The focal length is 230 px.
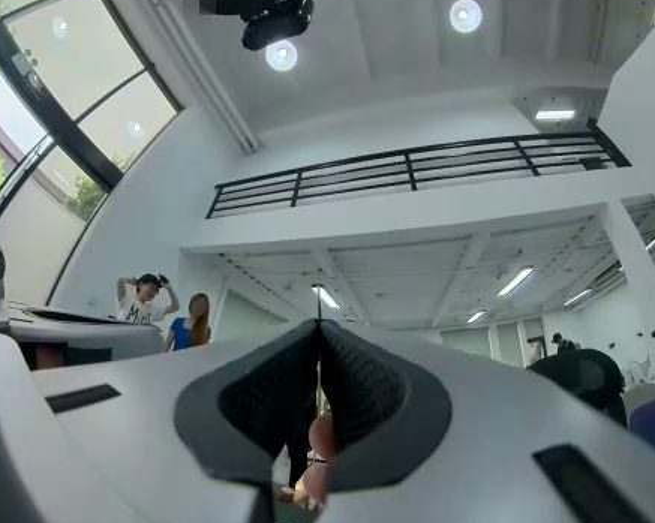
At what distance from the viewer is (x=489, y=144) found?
7.417 feet

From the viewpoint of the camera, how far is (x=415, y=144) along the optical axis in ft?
8.996

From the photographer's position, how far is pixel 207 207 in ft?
10.785

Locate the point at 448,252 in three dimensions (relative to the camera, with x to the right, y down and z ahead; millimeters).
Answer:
(1567, -72, 2748)

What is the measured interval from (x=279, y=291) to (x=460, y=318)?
461.3 centimetres

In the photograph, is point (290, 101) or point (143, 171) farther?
point (290, 101)

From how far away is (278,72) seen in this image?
3.402 metres

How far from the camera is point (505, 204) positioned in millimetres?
1746

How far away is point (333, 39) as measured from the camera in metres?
2.839

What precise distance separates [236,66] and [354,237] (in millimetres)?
4304

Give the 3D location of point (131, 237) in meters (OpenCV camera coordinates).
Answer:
(-2.286, -0.176, 2.138)

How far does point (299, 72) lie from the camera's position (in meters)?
3.423

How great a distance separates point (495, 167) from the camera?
7.180 ft

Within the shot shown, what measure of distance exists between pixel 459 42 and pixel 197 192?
5514 millimetres

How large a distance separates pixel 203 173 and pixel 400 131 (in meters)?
3.215

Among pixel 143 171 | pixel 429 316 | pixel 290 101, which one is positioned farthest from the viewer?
pixel 429 316

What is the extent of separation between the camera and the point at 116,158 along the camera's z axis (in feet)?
6.729

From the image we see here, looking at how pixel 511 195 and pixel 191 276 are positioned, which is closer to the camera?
pixel 511 195

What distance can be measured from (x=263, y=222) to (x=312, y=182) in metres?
0.890

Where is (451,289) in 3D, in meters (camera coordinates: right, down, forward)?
(2.074, 0.536, 3.593)

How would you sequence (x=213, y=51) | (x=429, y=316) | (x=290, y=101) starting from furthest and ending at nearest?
(x=429, y=316), (x=290, y=101), (x=213, y=51)

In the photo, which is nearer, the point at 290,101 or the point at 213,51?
the point at 213,51

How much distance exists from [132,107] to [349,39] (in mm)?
3824
